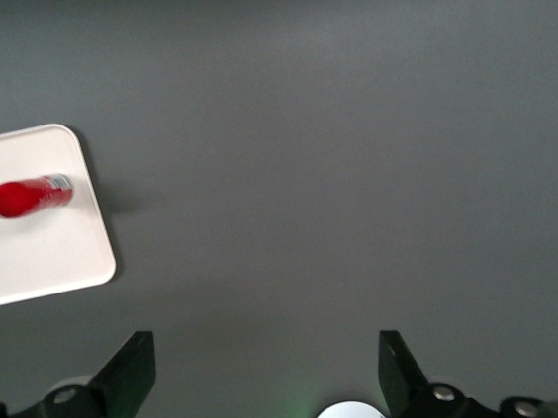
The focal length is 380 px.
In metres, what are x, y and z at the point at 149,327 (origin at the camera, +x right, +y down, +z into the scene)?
(-0.221, 0.204, 0.657)

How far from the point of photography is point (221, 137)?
601mm

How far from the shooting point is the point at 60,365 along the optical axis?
0.666 metres

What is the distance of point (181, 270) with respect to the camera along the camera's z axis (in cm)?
63.9

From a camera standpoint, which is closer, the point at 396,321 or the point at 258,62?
the point at 258,62

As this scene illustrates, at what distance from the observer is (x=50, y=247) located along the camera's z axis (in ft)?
2.051

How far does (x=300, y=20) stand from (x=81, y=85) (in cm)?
34.7

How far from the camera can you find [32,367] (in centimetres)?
66.5

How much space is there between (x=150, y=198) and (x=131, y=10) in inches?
11.14

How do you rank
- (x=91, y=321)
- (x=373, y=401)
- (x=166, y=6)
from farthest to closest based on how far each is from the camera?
(x=373, y=401) → (x=91, y=321) → (x=166, y=6)

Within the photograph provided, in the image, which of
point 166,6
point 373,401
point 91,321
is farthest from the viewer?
point 373,401

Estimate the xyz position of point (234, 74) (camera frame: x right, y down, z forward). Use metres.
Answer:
(-0.067, -0.207, 0.584)

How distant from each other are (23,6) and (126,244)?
0.383 m

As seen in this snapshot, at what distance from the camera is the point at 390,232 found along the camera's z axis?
637 mm

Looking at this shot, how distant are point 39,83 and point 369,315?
0.650m

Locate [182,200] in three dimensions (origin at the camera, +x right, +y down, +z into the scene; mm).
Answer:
(-155, -14, 618)

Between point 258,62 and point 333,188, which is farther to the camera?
point 333,188

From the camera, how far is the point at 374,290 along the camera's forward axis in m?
0.655

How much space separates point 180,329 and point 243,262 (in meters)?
0.164

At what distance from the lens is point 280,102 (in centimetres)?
59.3

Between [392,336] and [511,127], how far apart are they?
61.6cm

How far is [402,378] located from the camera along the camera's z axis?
106mm

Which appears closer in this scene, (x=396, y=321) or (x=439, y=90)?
(x=439, y=90)
